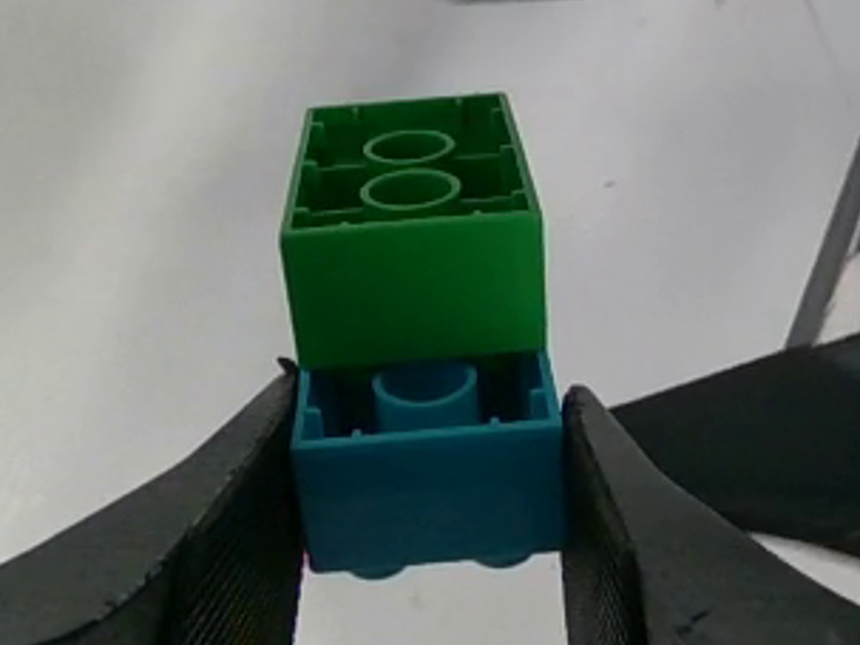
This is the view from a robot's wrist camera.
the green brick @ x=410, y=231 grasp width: 3 centimetres
